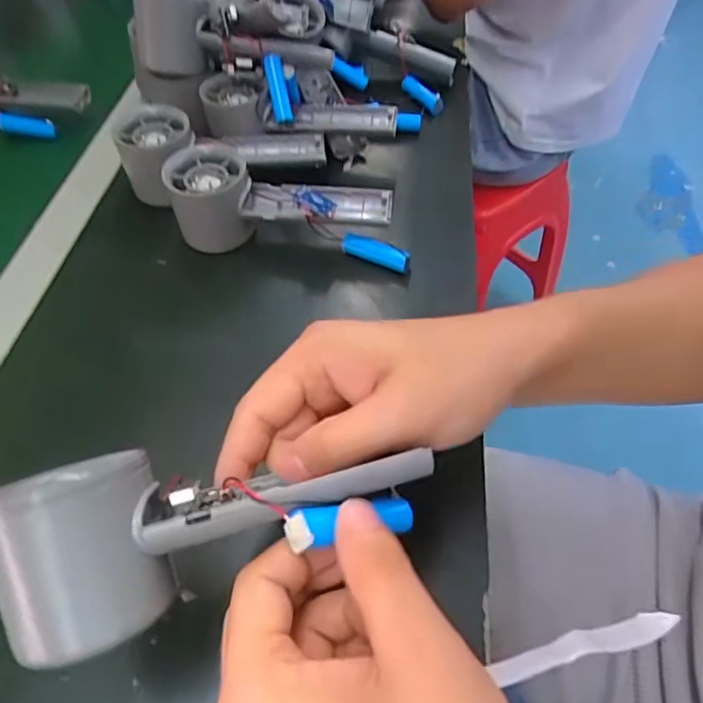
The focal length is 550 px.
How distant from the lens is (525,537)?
51.2 cm

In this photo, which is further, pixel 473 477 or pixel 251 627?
pixel 473 477

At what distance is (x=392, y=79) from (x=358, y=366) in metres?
0.412

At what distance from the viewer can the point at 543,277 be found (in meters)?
1.156

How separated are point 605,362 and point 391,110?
0.272 m

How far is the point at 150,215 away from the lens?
427 millimetres

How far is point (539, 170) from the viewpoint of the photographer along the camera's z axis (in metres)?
0.862

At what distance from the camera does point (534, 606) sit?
1.583 ft

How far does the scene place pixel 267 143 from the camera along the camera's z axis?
1.442 ft

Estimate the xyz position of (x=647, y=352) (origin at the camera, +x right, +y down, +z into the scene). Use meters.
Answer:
(0.163, 0.001, 0.303)

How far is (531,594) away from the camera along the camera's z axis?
0.488 m

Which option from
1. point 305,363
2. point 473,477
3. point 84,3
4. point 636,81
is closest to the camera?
point 305,363

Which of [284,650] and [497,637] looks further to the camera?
[497,637]

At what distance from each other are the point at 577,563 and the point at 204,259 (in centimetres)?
41.4

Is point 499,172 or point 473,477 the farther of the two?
point 499,172

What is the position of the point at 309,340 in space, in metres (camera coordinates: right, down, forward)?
(-0.018, -0.005, 0.231)

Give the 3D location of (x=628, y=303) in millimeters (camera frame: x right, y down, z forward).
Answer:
(151, -26, 301)

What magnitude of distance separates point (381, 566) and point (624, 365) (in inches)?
7.66

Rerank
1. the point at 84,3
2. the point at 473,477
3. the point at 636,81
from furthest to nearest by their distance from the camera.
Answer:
1. the point at 636,81
2. the point at 84,3
3. the point at 473,477

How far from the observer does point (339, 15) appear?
492mm

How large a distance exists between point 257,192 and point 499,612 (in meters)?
0.405

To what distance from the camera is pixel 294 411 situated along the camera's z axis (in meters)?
0.233

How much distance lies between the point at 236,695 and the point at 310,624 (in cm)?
5.2
